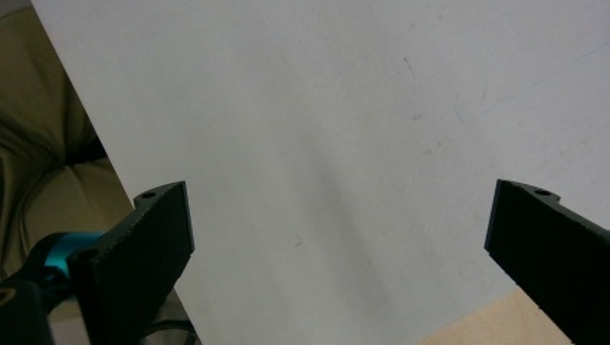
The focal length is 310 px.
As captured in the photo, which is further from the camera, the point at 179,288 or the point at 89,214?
the point at 89,214

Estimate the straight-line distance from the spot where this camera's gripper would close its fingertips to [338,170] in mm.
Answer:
125

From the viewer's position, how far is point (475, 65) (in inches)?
9.27

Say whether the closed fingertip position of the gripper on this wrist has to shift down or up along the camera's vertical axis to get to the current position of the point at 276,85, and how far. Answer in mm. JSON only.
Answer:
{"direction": "up", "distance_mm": 73}

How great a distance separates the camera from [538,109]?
0.761 ft

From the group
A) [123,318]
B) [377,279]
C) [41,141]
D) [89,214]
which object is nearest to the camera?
[123,318]

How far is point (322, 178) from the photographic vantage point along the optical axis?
0.236m

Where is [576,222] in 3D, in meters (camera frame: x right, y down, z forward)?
(0.059, 0.011, 0.068)

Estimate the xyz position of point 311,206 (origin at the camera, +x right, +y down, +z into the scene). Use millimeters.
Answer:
(5, 26, 235)

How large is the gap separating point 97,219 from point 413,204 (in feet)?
1.116

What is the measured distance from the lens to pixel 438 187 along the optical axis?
9.14 inches

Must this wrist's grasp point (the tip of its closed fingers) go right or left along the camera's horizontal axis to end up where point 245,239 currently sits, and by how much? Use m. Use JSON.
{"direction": "left", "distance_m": 0.053}

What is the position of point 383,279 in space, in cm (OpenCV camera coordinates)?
(5.8, 7.9, 23.0)

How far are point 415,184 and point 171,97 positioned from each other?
0.199m

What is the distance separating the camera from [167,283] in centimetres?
8.4

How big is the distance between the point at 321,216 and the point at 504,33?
0.644ft

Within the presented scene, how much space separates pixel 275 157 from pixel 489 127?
0.533 ft

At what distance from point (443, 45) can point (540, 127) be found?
94 mm

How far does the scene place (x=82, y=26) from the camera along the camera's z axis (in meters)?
0.252

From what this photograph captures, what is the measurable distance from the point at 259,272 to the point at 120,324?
0.577 feet

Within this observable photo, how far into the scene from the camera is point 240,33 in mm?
245

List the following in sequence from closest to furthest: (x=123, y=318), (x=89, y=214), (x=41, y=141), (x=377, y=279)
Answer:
(x=123, y=318) < (x=377, y=279) < (x=89, y=214) < (x=41, y=141)

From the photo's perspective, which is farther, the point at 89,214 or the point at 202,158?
the point at 89,214

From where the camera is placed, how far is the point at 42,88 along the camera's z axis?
1.280 feet

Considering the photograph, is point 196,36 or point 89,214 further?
point 89,214

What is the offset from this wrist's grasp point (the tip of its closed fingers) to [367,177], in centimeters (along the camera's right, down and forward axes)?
(3.8, -0.2, 12.2)

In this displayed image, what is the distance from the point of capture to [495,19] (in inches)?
9.31
